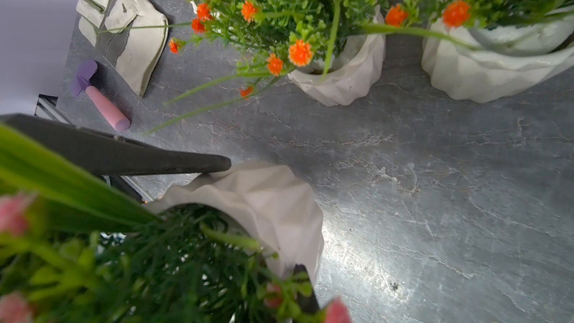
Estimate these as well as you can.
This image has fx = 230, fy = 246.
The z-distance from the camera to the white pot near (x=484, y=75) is 15.0 cm.
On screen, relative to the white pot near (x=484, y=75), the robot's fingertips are lower.
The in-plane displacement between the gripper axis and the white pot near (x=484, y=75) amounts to 13.4 cm right and 6.2 cm up.
